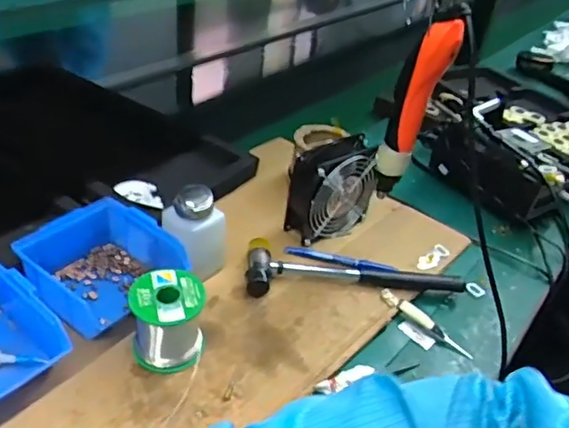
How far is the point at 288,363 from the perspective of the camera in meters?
0.54

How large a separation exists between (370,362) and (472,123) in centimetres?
38.7

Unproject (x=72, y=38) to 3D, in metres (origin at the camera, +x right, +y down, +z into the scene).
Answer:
(-0.669, -0.555, 1.729)

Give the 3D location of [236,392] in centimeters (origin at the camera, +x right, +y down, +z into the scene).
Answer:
(-4.5, 16.4, 50.4)

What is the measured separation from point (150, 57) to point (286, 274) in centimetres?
124.8

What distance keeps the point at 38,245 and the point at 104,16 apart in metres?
1.36

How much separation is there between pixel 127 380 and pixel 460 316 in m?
0.37

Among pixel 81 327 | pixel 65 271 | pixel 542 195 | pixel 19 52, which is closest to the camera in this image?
pixel 81 327

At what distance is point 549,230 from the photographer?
0.75 m

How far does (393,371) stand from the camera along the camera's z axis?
1.808ft

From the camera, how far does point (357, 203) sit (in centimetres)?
68.6

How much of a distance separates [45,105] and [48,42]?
97.3 cm

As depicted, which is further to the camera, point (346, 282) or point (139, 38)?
point (139, 38)

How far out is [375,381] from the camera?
1.061 ft

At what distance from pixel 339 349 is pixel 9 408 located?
30.6 centimetres

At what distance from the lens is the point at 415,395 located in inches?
12.06

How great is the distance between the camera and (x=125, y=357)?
52.3 cm

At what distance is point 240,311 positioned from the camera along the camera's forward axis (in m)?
0.58

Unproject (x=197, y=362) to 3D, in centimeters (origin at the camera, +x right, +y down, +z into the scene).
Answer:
(-8.2, 14.0, 51.5)

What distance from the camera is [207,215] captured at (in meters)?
0.57

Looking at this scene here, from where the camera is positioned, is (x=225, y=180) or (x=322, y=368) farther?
(x=225, y=180)

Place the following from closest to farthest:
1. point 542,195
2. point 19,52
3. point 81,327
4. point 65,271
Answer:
point 81,327 → point 65,271 → point 542,195 → point 19,52
